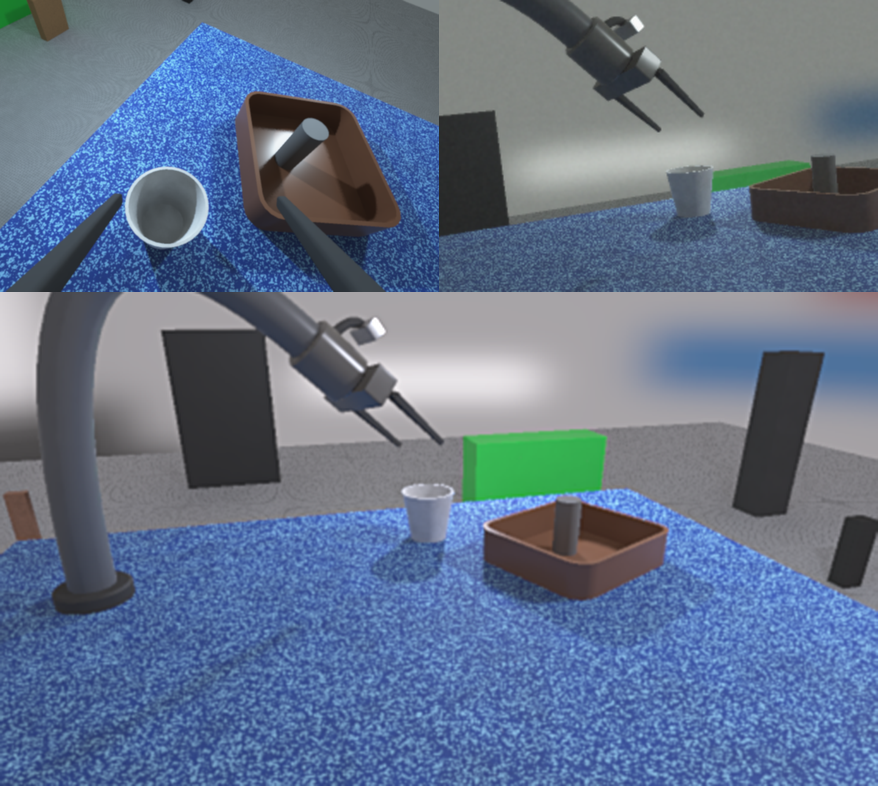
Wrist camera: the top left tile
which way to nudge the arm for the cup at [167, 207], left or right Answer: left
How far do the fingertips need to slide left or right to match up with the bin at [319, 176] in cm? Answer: right: 19.1
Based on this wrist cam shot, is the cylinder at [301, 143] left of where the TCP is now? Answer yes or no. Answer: no
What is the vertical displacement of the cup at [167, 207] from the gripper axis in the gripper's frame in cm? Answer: down: 7.4
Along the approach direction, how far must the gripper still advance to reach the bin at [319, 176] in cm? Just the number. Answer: 21.7
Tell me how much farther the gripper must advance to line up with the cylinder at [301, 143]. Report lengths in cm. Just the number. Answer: 17.3
